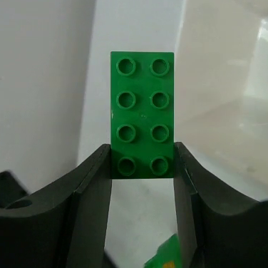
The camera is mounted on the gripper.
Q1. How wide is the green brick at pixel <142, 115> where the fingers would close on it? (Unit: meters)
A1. 0.031 m

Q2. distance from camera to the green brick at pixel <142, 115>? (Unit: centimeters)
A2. 13.9 cm

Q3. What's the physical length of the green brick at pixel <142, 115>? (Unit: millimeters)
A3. 62 mm

